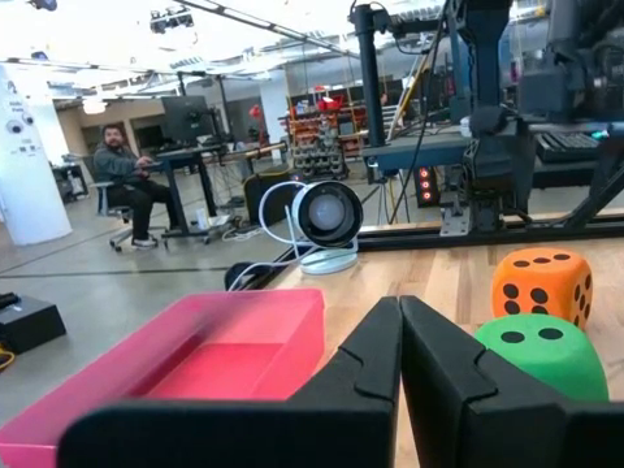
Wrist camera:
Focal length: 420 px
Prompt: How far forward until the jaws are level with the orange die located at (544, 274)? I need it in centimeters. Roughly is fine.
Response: The orange die located at (544, 274): 27 centimeters.

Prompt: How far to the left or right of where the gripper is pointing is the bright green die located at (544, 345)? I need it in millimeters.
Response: 116 millimeters right, approximately.

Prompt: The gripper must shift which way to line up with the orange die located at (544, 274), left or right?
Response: That's right.

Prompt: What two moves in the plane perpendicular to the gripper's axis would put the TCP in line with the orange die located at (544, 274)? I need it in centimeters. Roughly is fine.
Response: The gripper should go 16 centimeters right and 12 centimeters down.

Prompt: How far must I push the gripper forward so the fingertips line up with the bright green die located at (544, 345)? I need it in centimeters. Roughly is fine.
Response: Roughly 15 centimeters.

